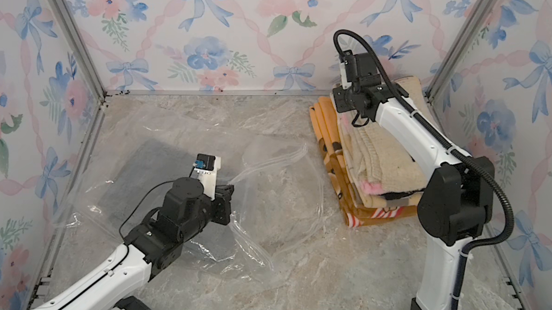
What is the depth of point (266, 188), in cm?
100.4
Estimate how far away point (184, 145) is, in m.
1.096
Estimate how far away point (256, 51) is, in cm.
114.5
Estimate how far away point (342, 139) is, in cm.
103.0
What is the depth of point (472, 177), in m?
0.563
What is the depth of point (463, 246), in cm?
57.1
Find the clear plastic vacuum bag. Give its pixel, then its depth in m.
(279, 191), 0.995 m
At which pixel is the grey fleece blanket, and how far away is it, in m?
(141, 167), 0.989 m
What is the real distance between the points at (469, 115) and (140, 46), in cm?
106.4
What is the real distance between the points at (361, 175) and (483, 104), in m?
0.473
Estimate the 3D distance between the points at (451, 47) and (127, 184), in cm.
108.2
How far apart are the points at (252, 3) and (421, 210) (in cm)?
72.2
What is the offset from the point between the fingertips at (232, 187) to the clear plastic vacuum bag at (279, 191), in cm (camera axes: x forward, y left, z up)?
18.2, -12.6, -4.0
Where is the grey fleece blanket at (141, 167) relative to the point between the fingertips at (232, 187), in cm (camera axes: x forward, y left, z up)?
17.6, 26.8, 2.8
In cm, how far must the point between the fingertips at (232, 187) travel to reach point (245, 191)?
6.8
